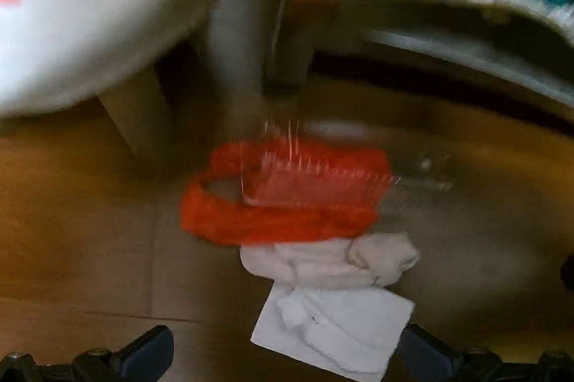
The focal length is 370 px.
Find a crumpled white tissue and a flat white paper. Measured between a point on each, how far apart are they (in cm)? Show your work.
Crumpled white tissue: at (331, 263), depth: about 30.0 cm
Flat white paper: at (377, 314), depth: about 31.5 cm
Difference across the image: about 6.4 cm
Depth difference = 31.5 - 30.0 = 1.5 cm
Straight-line distance = sqrt(difference across the image^2 + depth difference^2) = sqrt(6.4^2 + 1.5^2) = 6.6 cm
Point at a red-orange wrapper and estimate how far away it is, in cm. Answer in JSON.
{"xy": [262, 219], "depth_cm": 28.0}
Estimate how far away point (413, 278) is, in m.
0.333
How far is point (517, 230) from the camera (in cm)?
36.4
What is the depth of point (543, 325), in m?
0.364
